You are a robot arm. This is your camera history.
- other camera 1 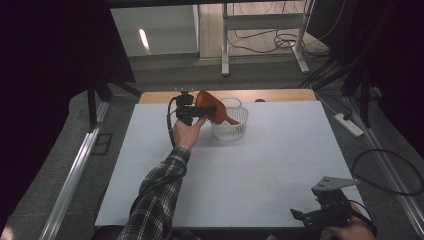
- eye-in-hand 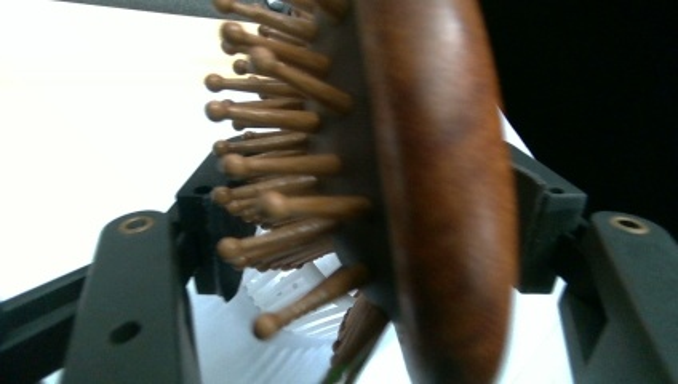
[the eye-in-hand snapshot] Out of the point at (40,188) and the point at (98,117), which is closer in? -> the point at (40,188)
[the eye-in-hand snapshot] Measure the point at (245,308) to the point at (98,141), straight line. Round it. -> 13 cm
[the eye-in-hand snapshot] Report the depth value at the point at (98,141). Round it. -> 20 cm
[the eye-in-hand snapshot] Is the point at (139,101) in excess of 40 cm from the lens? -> no
